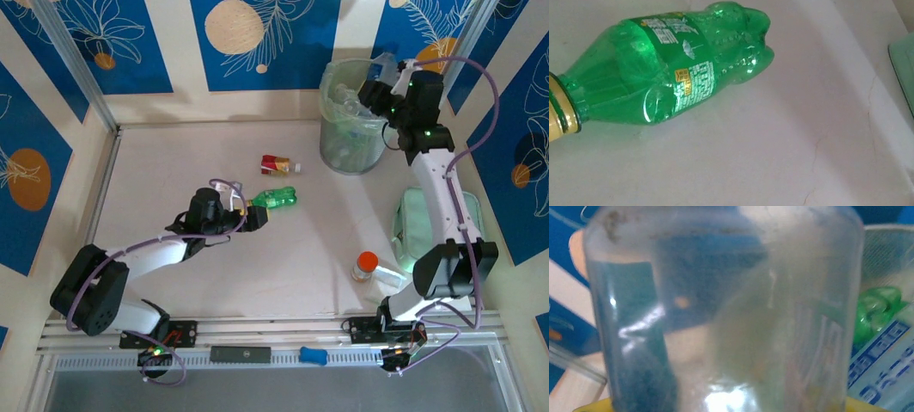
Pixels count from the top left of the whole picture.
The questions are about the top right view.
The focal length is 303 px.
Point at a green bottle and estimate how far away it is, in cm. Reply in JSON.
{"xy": [668, 73], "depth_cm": 15.7}
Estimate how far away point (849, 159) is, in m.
0.32
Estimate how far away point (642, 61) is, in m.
0.15
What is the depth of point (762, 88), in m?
0.28
